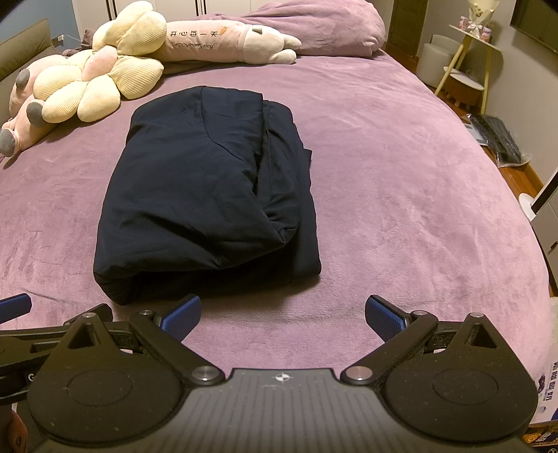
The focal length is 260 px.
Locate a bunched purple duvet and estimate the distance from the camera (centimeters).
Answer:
(324, 24), 67.4 centimeters

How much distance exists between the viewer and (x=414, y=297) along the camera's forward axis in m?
0.255

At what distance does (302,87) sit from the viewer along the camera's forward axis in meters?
0.568

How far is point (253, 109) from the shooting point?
1.038ft

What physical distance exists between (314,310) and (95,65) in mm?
954

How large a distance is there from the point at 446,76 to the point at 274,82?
5.528ft

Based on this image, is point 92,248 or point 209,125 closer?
point 209,125

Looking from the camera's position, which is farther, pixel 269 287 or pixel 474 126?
pixel 474 126

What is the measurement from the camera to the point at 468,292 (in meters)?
0.247

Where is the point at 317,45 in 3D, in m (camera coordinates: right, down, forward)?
(0.118, -0.660, 0.718)

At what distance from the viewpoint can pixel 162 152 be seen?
261mm

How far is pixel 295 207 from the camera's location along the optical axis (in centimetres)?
23.9

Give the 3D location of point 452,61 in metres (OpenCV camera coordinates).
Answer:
(1.271, -1.319, 1.314)

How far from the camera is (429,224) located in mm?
313

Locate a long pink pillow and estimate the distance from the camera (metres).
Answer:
[209, 38], 0.598 metres

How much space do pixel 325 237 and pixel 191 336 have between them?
0.191 m

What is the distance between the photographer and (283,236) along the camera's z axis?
0.214 meters

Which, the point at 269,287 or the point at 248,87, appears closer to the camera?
the point at 269,287

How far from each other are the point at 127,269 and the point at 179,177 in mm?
101
